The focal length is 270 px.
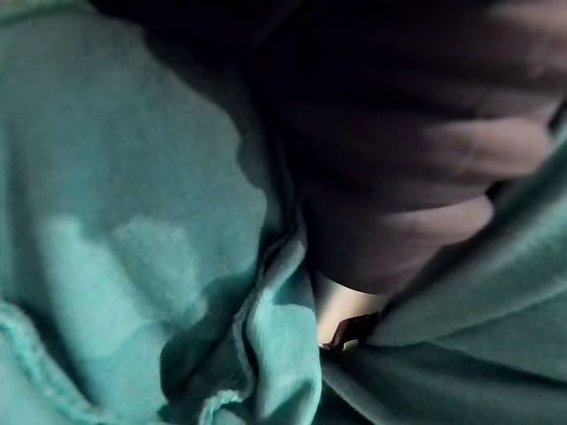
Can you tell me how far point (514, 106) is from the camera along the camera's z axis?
80 mm

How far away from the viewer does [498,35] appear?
7.0 centimetres

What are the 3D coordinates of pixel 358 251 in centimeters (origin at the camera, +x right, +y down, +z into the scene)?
(1.9, 0.9, 7.6)

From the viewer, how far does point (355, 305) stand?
0.086 metres

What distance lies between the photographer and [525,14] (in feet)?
0.216

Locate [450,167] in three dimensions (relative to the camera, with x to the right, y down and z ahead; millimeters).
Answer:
(41, -14, 68)

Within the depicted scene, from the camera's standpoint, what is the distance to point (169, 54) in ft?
0.228

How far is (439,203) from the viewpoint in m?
0.072

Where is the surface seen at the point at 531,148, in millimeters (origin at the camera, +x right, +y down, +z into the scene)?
(54, -16, 61)

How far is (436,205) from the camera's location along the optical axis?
0.072 meters

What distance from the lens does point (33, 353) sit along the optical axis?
7.1 centimetres

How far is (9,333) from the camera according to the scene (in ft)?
0.229

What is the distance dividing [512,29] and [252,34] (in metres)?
0.067

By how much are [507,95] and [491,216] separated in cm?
3.7

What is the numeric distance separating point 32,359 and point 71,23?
87 mm

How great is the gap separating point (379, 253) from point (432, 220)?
0.016m
